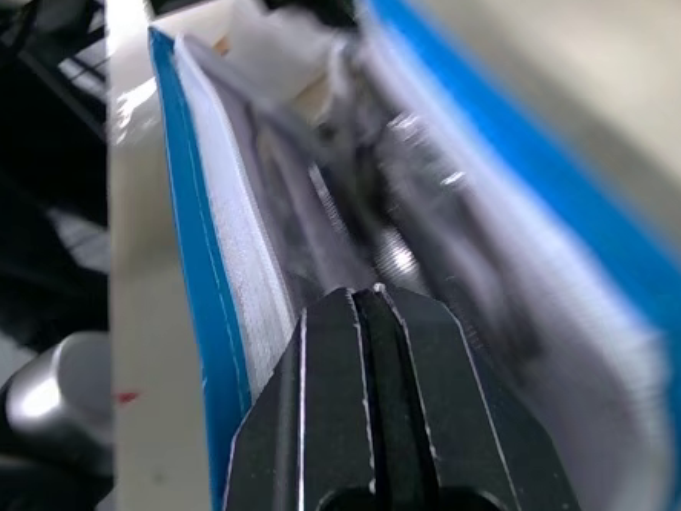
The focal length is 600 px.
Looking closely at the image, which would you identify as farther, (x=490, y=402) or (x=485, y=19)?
(x=485, y=19)

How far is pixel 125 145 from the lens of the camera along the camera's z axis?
29.1cm

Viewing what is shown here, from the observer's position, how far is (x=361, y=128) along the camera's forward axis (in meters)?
0.18

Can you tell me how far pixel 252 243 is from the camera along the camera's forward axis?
0.12 m

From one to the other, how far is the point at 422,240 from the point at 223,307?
2.45 inches

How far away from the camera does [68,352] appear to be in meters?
0.37

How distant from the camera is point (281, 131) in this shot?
0.18 meters

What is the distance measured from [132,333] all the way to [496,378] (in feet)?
0.57

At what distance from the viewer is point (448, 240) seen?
0.14m

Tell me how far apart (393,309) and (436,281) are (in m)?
0.07

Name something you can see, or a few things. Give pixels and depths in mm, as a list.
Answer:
- instruments (416, 195): 156 mm

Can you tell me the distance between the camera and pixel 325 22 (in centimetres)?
20.4

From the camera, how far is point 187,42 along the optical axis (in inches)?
7.30

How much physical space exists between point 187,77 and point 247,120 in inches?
0.94

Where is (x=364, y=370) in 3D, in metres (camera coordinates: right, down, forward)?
(0.003, 0.012, 0.066)

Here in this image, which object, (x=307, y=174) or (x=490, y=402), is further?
(x=307, y=174)

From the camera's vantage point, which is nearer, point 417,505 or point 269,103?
point 417,505

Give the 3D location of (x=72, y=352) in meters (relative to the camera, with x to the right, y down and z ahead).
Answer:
(-0.171, 0.061, 0.374)
